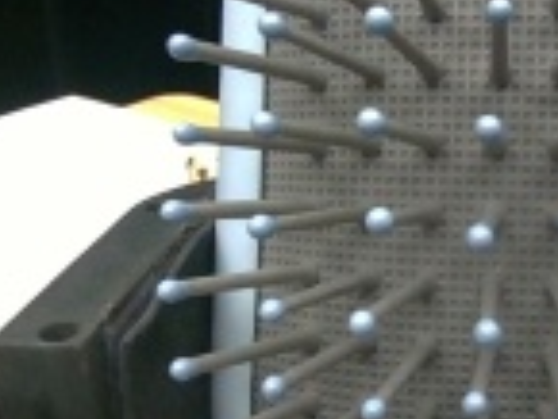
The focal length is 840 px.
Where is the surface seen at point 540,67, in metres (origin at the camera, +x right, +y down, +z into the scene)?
(0.026, -0.014, 0.079)

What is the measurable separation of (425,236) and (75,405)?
0.035 metres

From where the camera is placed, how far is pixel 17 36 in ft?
4.743

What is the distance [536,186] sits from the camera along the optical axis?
8.0 centimetres

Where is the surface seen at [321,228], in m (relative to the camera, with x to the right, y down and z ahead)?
(0.005, 0.002, 0.087)

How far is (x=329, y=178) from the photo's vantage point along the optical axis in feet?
0.284

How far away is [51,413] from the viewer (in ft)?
0.246

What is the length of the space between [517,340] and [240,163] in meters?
0.034

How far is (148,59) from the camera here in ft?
5.390

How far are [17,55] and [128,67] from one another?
0.215 m

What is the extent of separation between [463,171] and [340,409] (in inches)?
1.10

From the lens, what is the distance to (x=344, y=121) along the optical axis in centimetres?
8.6

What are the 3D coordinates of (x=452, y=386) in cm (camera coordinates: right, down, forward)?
(1.8, 1.8, 8.4)

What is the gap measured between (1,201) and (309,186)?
467 mm

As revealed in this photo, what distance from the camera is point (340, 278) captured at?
0.084 metres

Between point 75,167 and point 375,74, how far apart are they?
19.96 inches

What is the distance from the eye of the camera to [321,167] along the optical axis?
8.7 centimetres

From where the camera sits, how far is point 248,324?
3.53 inches
